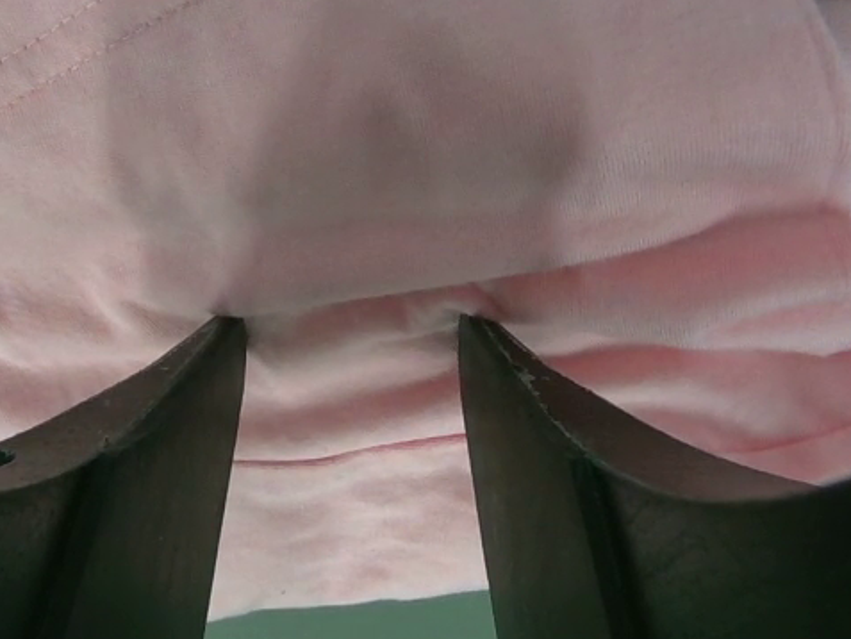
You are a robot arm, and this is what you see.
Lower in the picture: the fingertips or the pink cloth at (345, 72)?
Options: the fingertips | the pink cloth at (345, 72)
the fingertips
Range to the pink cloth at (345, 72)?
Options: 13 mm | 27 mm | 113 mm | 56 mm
113 mm
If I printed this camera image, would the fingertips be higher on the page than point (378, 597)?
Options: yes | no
yes
